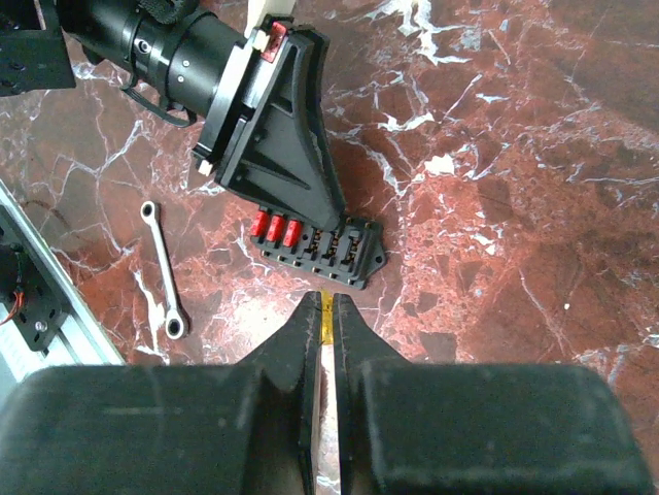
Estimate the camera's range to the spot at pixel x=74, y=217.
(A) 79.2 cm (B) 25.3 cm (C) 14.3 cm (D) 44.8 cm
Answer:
D
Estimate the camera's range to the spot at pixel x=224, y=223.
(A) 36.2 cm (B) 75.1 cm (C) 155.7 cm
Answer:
A
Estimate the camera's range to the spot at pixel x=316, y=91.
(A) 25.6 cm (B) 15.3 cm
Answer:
A
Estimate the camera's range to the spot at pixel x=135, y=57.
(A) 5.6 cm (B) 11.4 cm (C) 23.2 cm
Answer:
C
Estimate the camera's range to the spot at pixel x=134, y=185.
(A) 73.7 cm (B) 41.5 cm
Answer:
B
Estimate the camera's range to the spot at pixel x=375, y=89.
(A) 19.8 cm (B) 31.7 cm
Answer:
B
